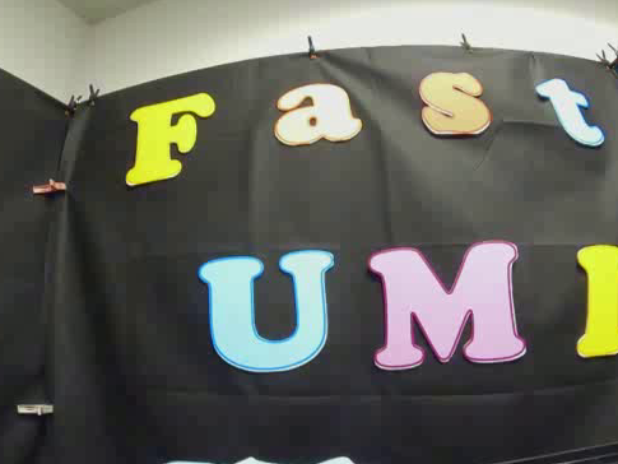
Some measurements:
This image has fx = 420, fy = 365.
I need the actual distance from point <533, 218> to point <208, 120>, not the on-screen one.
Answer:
936 millimeters
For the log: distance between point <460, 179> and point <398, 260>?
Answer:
298 millimeters
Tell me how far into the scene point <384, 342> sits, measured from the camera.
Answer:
912 millimeters
